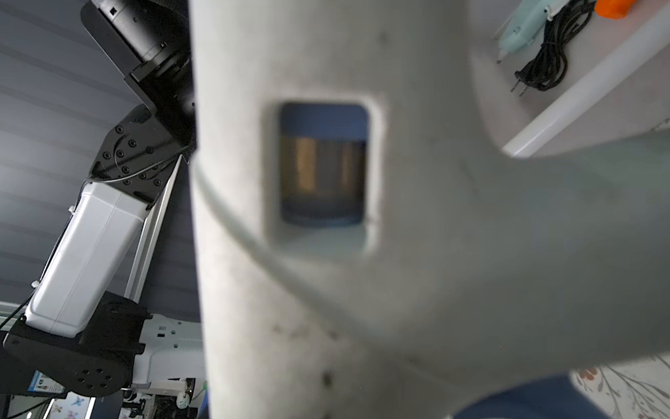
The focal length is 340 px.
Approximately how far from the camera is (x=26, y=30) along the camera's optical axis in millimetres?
468

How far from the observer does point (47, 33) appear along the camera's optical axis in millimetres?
477

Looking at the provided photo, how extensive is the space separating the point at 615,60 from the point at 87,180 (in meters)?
0.429

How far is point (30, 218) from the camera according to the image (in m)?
0.540

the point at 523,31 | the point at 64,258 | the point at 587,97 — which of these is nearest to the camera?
the point at 587,97

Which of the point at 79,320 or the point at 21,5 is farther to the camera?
the point at 21,5

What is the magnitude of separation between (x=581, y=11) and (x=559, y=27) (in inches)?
0.86

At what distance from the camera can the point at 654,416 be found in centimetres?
25.7

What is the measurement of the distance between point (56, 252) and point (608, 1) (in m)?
0.588

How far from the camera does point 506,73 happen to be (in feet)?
1.511

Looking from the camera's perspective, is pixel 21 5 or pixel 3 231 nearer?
pixel 21 5

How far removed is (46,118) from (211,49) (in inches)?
25.10

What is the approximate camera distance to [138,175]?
0.312 meters

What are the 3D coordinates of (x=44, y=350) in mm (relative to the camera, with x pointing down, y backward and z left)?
(137, -343, 303)

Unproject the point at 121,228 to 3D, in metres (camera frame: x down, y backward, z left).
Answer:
(0.018, -0.332, 0.214)

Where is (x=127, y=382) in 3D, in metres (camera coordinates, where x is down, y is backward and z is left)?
(0.189, -0.390, 0.244)

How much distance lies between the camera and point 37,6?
465mm

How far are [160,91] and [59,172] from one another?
38.4 cm

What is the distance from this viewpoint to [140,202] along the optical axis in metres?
0.326

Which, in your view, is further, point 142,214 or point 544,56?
point 544,56

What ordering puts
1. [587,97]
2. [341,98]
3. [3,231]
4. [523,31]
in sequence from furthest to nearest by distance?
[3,231], [523,31], [587,97], [341,98]

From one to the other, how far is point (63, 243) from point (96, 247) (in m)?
0.030

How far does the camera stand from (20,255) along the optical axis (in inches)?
21.72
